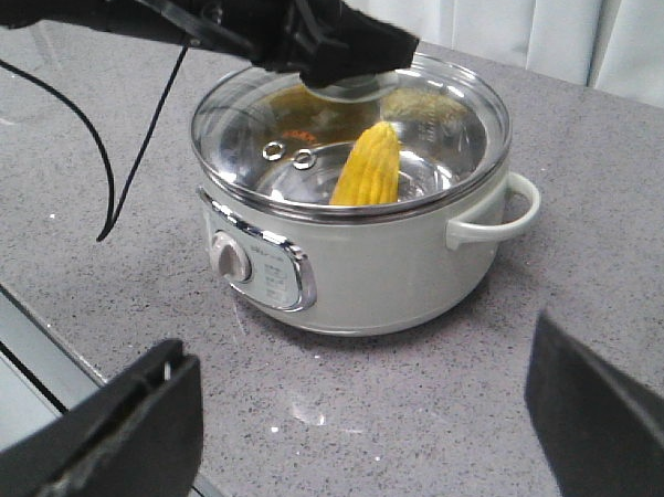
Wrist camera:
Straight-line distance, gripper fingertips to the pot at pixel (x=377, y=270)? A rough figure will do. Use a full sentence. Answer: The straight-line distance between the gripper tips and the pot at pixel (x=377, y=270) is 24 centimetres.
What is the forward (approach-axis) distance from the jaw tips to the corn at pixel (x=369, y=173)? A rough figure will do. Use a full sentence. Answer: For the fingertips to be even with the corn at pixel (x=369, y=173), the arm must advance 32 centimetres.
Which direction and how far sideways to align the fingertips with the corn at pixel (x=369, y=173)? A rough figure will do. Use a full sentence. Answer: Lining my fingers up with the corn at pixel (x=369, y=173) takes a sideways move of 1 centimetre to the right.
